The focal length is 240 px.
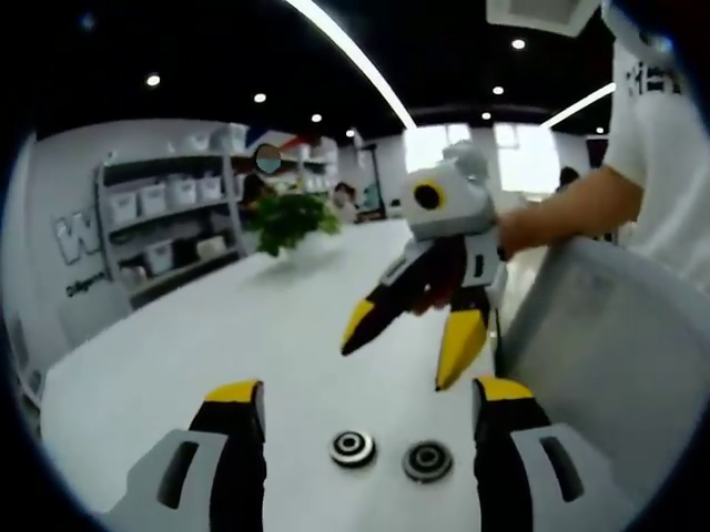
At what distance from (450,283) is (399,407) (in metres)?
0.15

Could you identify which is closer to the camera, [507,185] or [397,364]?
[397,364]

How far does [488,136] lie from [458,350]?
562.8 cm

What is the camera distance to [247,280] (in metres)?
0.81

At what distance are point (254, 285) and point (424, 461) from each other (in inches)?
29.08

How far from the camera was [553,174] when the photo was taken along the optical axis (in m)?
3.56

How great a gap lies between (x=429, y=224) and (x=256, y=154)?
310.6 centimetres

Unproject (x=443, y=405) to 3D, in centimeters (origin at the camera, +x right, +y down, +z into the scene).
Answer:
(9.1, 15.1, 22.6)

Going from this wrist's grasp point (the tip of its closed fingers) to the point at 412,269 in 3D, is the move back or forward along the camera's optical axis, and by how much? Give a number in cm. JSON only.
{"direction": "forward", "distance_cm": 8.5}

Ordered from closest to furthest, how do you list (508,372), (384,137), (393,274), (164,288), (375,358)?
(393,274) → (508,372) → (375,358) → (164,288) → (384,137)

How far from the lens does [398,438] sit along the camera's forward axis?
0.636 ft

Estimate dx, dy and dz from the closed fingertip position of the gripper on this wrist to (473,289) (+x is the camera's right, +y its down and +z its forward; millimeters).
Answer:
(71, -47, 31)

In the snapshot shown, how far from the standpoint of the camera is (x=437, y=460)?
0.480ft

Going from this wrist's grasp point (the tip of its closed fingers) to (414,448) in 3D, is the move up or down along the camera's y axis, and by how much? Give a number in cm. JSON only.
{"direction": "down", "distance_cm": 9.9}

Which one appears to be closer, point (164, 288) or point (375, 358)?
point (375, 358)

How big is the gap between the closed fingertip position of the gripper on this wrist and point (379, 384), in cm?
18.3

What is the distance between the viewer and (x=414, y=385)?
26.6 centimetres

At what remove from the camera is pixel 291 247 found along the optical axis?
0.81 metres

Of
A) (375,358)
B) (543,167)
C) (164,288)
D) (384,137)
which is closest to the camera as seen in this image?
(375,358)

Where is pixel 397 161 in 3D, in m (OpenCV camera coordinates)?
(0.783, -2.533, 4.917)

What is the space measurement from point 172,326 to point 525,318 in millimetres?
791

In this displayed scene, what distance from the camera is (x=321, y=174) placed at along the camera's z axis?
406.6 centimetres

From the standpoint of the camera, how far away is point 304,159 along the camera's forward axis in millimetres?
3339

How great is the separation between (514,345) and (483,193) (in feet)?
0.71

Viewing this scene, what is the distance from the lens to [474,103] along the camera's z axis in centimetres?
325.0

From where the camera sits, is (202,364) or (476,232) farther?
(202,364)

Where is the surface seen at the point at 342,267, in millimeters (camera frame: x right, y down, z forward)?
(-72, -16, 798)
